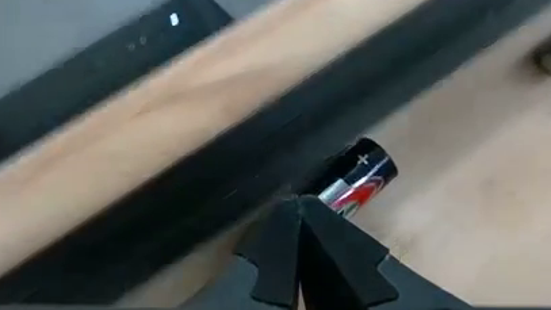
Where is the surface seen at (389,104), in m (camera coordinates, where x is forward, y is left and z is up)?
(0.104, -0.027, 0.012)

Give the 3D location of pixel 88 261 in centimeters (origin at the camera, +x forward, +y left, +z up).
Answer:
(8.4, 3.6, -2.1)

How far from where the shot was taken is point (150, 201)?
8.6cm

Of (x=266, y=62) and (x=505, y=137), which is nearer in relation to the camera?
(x=266, y=62)

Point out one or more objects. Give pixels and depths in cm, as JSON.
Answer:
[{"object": "battery", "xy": [358, 179], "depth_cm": 10.1}]

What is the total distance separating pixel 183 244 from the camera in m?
0.093

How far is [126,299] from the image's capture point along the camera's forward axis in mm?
97

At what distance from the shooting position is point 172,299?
0.333 ft

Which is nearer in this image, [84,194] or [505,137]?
[84,194]

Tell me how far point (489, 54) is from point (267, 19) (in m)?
0.063

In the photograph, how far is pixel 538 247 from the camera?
0.117 m

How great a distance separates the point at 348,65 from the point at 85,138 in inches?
2.21

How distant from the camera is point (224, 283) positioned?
0.211ft

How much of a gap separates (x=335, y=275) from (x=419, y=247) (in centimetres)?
4.8

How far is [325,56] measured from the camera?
0.094 meters

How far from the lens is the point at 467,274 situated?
11.5 centimetres

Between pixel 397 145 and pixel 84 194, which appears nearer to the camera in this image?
pixel 84 194

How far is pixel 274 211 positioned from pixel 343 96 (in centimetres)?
2.9
